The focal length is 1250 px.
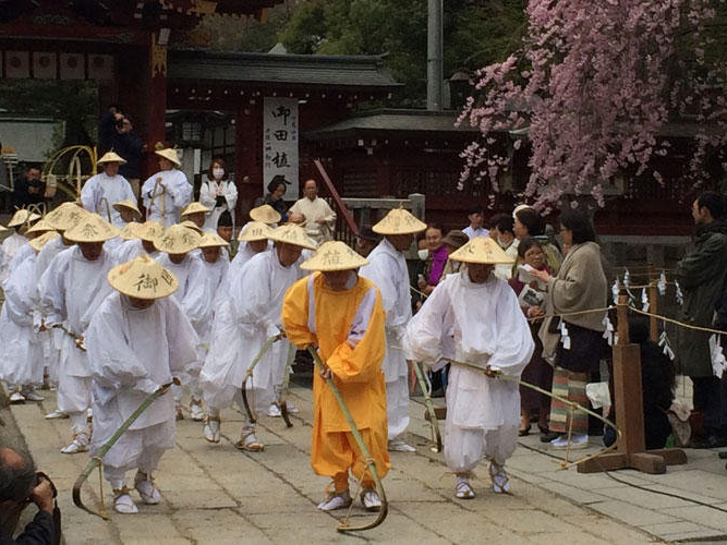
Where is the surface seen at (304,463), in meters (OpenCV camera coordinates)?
(-0.43, 1.41, 9.21)

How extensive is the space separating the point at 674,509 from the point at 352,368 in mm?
2140

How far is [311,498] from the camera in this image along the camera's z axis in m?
8.00

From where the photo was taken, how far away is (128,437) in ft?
24.3

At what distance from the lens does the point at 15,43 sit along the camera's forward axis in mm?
20810

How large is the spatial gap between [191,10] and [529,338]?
1326cm

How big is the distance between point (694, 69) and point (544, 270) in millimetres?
9101

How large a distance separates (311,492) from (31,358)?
5.39 metres

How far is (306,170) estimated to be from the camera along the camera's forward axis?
22794 millimetres

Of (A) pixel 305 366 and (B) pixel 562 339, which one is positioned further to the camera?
(A) pixel 305 366

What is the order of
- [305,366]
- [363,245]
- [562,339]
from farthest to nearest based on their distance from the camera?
1. [305,366]
2. [363,245]
3. [562,339]

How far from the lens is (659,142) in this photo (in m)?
19.5

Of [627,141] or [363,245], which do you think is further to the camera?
[627,141]

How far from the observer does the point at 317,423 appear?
7503 millimetres

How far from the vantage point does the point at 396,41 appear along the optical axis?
27.8 metres

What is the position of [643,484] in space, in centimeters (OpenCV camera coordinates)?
(187, 142, 837)

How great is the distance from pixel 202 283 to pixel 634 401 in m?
4.12

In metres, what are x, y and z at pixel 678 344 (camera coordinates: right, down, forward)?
(2.42, 0.56, 9.62)

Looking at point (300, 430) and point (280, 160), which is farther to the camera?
point (280, 160)

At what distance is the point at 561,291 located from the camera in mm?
9598

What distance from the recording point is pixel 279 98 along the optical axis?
22542 mm

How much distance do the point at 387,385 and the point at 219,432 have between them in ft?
4.74

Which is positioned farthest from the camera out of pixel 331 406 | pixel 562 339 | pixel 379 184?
pixel 379 184
